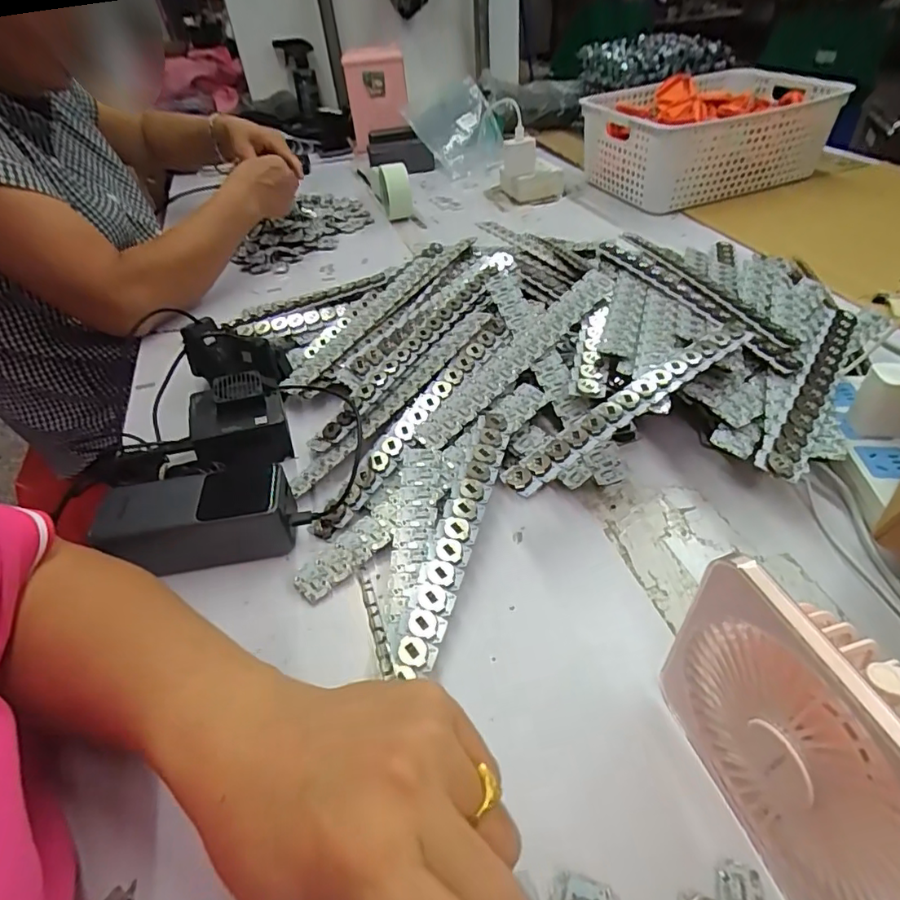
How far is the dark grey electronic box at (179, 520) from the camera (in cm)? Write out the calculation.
Edge pixels: (87, 540), (296, 505)
Physical size ≈ 15.7 cm
Apparent size = √((296 − 87)² + (540 − 505)²) = 212 px
Focal length ≈ 540 px
Depth = focal length × physical size / apparent size = 540 × 15.7 / 212 = 40.0 cm
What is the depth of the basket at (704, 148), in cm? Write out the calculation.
Edge pixels: (583, 150), (848, 98)
Physical size ≈ 43.8 cm
Apparent size = √((848 − 583)² + (150 − 98)²) = 270 px
Depth = focal length × physical size / apparent size = 540 × 43.8 / 270 = 87.6 cm
